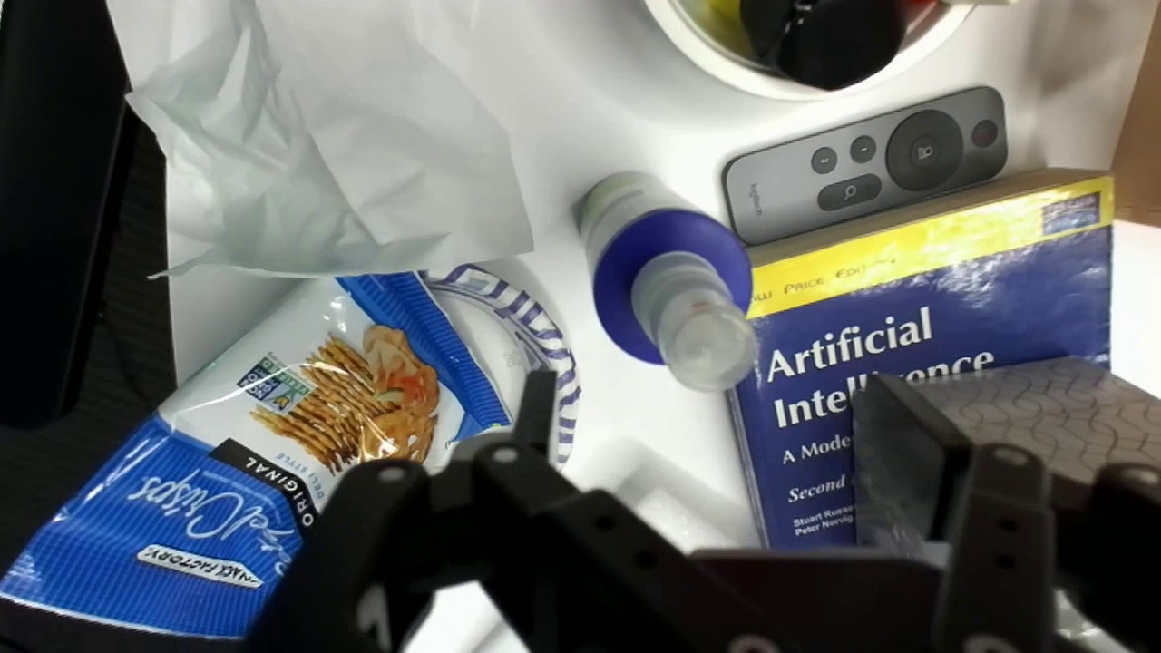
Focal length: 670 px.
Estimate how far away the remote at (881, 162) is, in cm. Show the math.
True size ≈ 14.2 cm
Edge pixels: (728, 208), (1007, 126)
Apparent size = √((1007 - 728)² + (208 - 126)²) = 291 px
Depth = focal length · true size / apparent size = 670 · 14.2 / 291 = 32.7 cm
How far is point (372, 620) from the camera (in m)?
0.09
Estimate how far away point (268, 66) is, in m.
0.26
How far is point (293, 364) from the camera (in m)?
0.27
